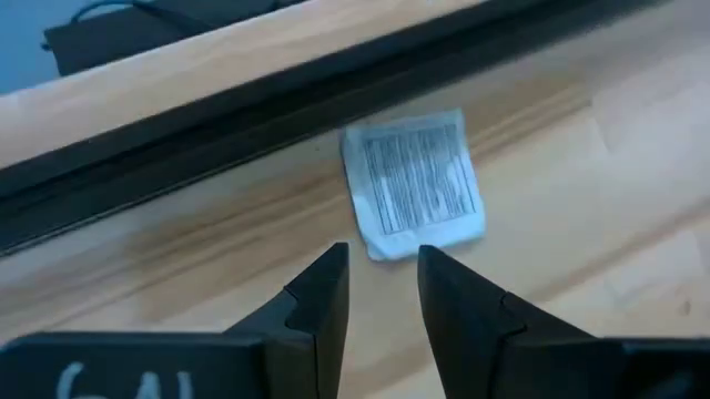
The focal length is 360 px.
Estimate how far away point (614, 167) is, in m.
0.152
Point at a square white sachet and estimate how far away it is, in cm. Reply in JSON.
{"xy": [417, 204], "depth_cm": 13.4}
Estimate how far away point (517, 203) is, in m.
0.143
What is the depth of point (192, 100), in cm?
10.5
